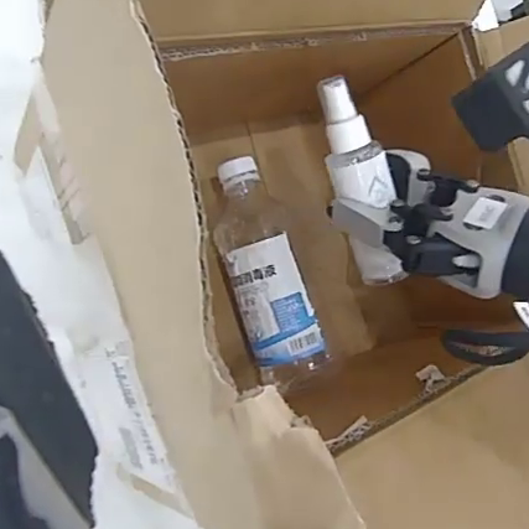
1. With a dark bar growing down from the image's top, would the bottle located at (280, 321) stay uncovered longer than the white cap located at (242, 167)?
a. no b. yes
b
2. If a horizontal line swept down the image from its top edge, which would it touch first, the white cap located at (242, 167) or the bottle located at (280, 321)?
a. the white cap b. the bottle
a
